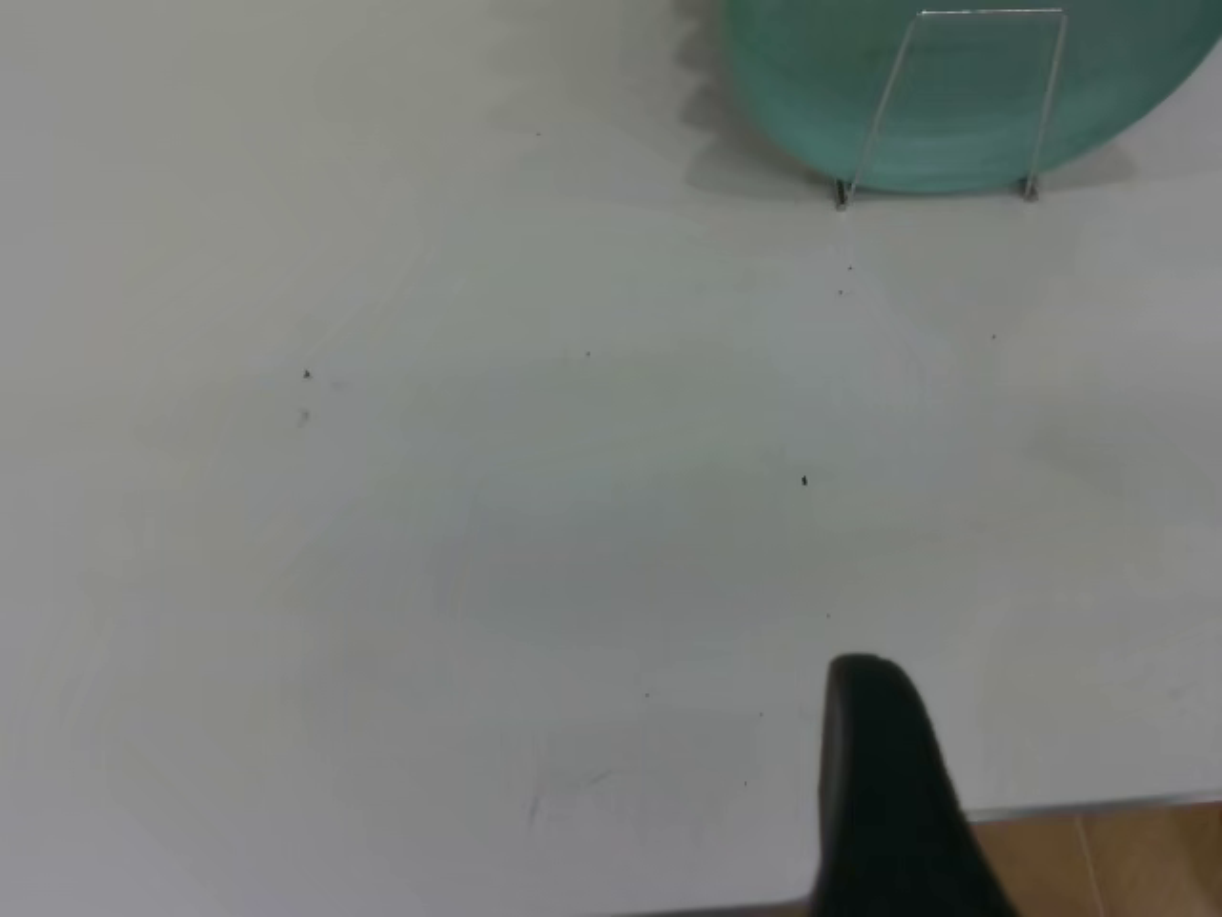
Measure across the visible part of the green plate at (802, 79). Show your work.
Physical size ≈ 17.2 cm
Edges: (737, 102), (1159, 102)
Size in pixels = 1159 - 737 = 422 px
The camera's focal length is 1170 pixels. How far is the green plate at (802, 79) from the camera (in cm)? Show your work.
Distance from the camera = focal length · physical size / size in pixels = 1170 · 17.2 / 422 = 47.7 cm
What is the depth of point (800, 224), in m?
0.533
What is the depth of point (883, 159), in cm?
51.5
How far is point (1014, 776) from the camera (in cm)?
42.3
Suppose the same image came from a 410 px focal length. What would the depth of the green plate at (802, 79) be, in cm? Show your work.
Distance from the camera = focal length · physical size / size in pixels = 410 · 17.2 / 422 = 16.7 cm
